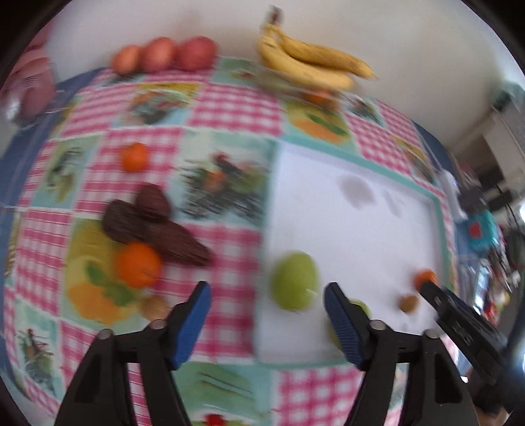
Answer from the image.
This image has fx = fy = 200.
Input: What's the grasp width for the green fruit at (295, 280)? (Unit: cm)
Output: ~3.8cm.
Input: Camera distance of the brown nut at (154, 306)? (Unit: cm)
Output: ~13.3cm.
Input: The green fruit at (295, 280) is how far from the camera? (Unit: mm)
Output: ~147mm.
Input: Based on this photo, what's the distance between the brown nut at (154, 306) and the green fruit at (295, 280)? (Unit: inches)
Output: ~4.5in.
